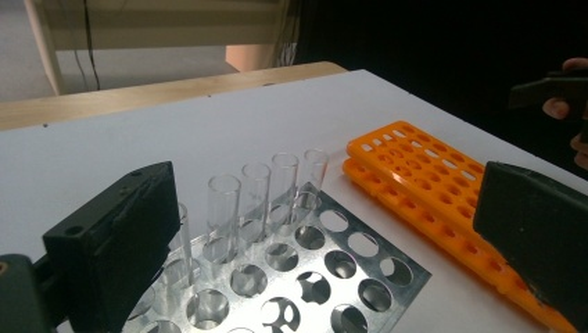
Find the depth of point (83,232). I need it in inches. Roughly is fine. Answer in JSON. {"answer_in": 2}
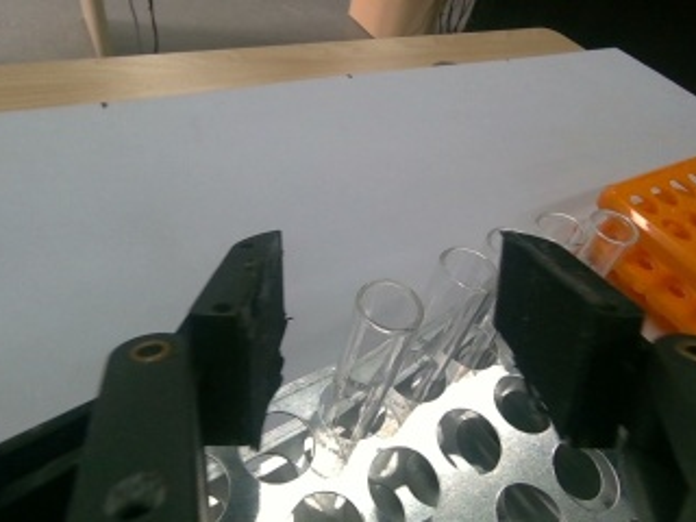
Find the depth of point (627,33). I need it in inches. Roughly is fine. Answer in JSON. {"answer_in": 46}
